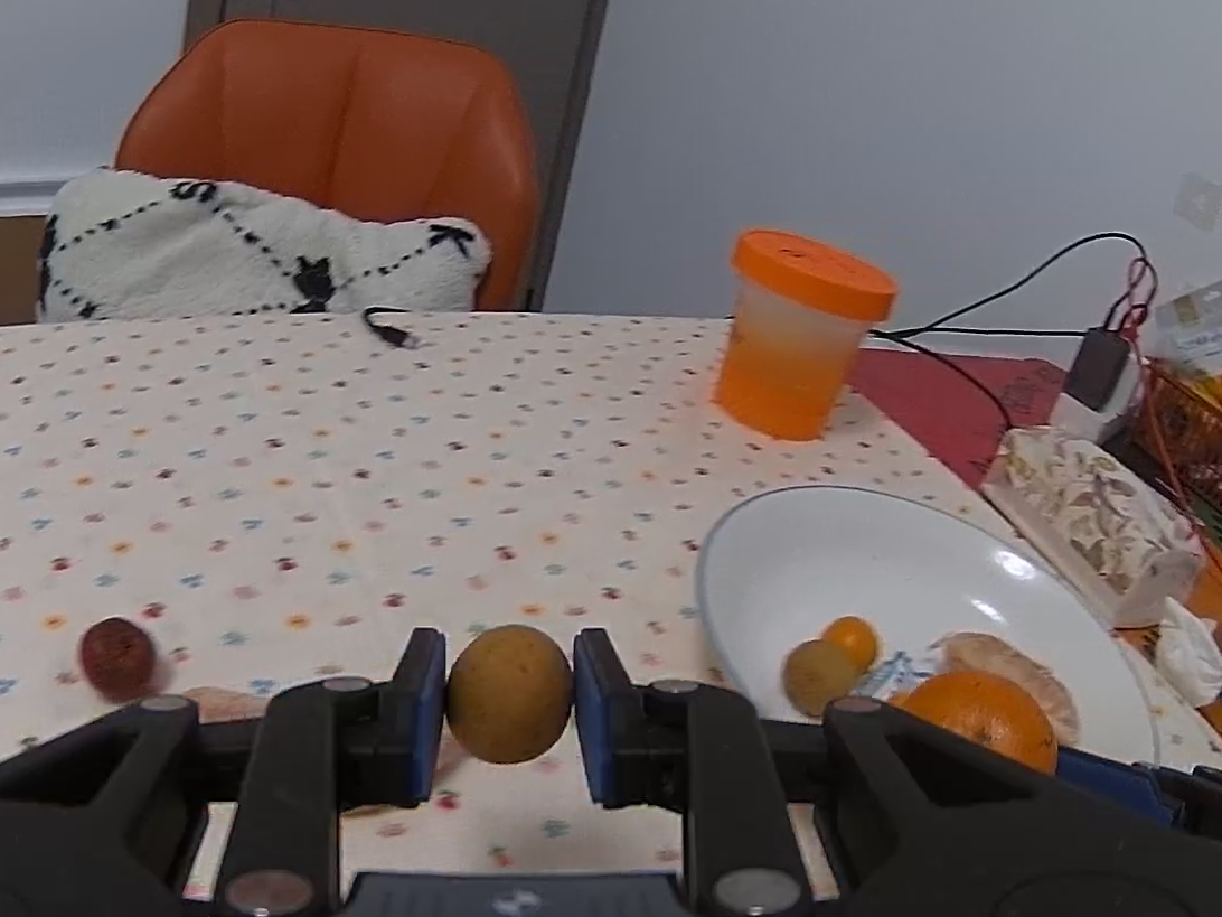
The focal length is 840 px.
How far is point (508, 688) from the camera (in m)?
0.130
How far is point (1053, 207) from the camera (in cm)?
82.4
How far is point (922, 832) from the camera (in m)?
0.063
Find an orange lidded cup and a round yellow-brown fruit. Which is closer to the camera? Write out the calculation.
Orange lidded cup: pixel (804, 347), depth ≈ 45.5 cm
Round yellow-brown fruit: pixel (510, 711), depth ≈ 12.9 cm
Depths: 12.9 < 45.5
Closer: round yellow-brown fruit
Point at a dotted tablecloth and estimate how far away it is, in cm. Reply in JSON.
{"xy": [186, 466], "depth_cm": 34.6}
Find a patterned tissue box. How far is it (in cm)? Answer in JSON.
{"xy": [1094, 511], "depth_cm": 38.4}
